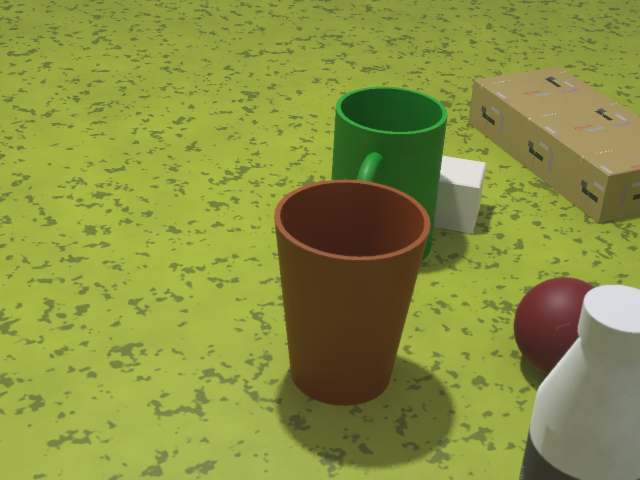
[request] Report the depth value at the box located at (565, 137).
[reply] 0.780 m.
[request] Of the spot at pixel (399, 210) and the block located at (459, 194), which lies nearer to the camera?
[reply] The spot at pixel (399, 210).
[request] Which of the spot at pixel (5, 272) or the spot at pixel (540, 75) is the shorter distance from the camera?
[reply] The spot at pixel (5, 272).
